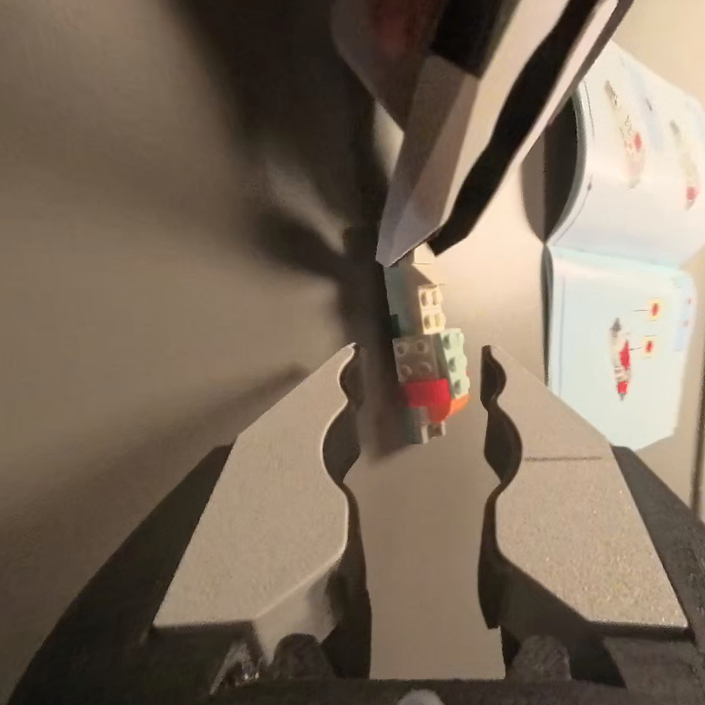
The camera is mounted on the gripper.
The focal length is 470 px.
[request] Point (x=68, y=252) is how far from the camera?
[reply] 5.0 inches.
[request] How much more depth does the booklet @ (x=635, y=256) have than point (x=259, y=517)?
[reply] 7.9 inches.
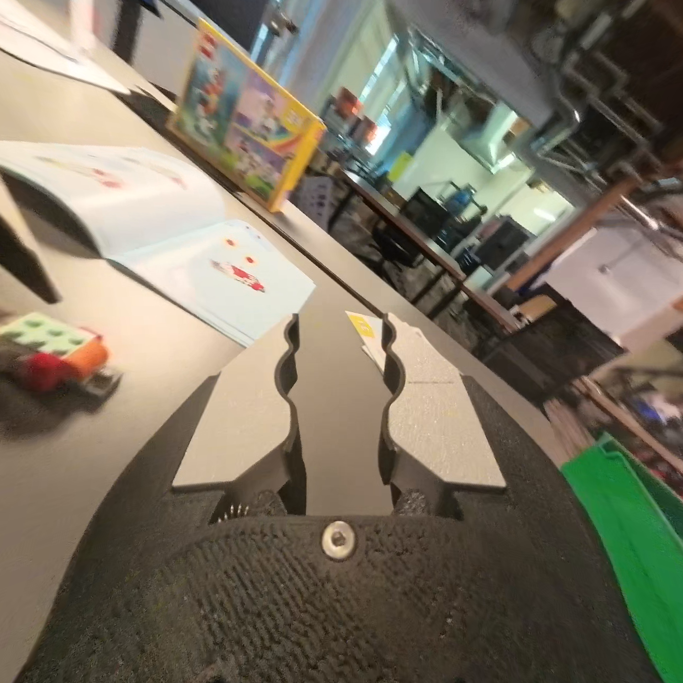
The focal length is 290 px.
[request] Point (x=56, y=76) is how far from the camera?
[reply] 13.3 inches.
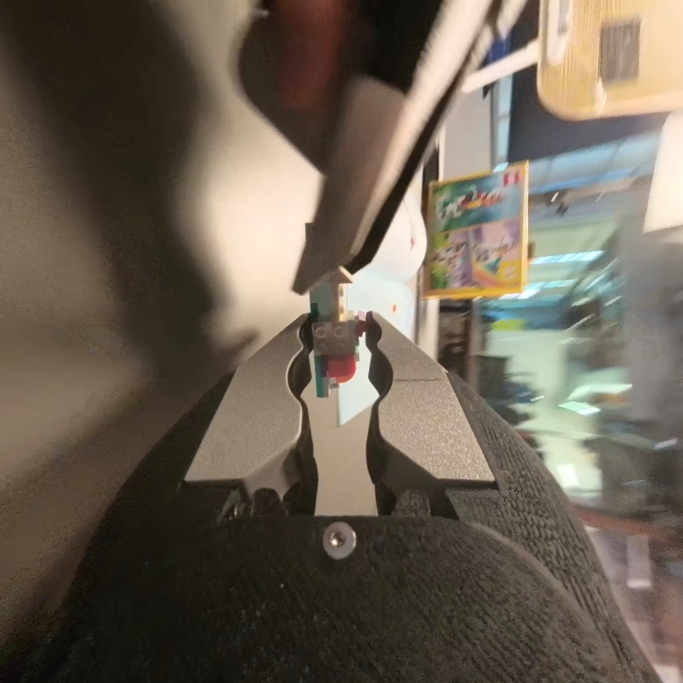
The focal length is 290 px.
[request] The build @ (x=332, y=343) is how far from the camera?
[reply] 5.0 inches.
